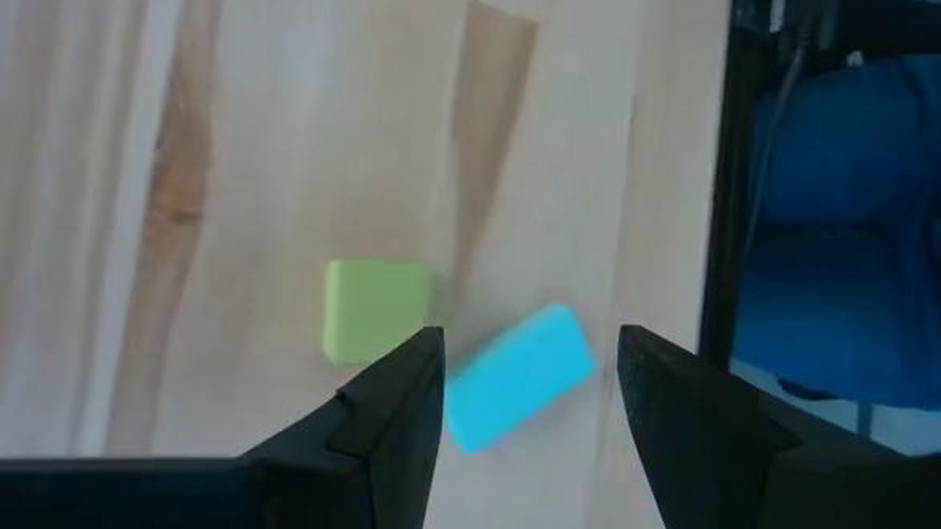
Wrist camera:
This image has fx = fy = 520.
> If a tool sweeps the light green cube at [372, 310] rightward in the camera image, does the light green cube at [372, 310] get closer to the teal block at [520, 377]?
Yes.
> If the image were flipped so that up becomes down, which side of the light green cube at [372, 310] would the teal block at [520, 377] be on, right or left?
Right.
